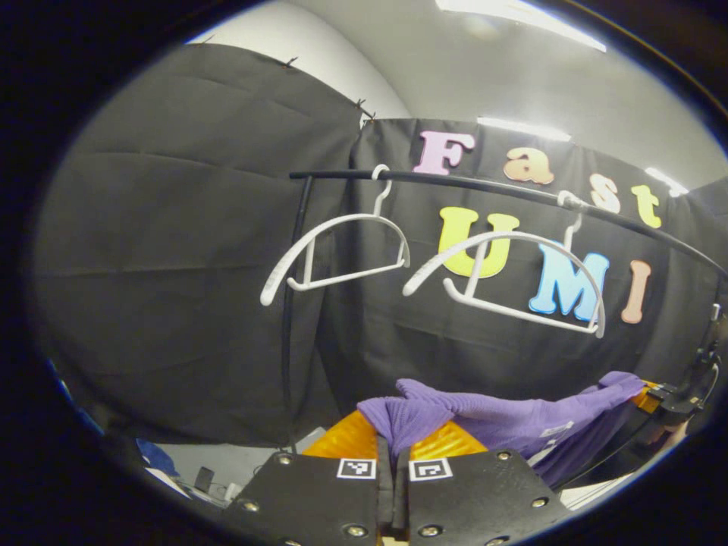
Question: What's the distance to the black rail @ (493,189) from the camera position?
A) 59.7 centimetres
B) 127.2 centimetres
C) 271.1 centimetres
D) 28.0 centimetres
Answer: D

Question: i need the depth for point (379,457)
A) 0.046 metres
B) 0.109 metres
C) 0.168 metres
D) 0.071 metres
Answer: D

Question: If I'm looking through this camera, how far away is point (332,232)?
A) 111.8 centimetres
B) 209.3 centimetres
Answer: A

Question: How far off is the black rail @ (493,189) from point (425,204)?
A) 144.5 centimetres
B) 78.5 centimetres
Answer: B

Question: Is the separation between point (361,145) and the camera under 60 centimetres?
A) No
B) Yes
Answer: A

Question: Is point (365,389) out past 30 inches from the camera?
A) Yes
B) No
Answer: A

